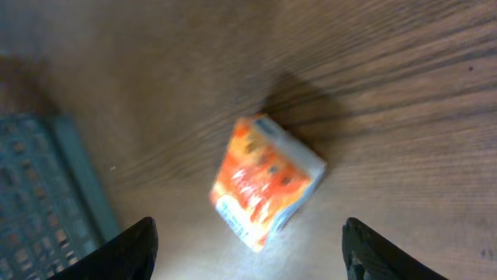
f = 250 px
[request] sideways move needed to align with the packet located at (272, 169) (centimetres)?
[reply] right by 1.3 cm
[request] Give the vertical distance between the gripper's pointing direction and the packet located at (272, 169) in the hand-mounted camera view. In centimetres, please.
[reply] up by 0.4 cm
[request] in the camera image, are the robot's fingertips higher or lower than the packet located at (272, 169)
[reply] lower
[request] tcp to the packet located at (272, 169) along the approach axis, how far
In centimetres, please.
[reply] 3.7 cm
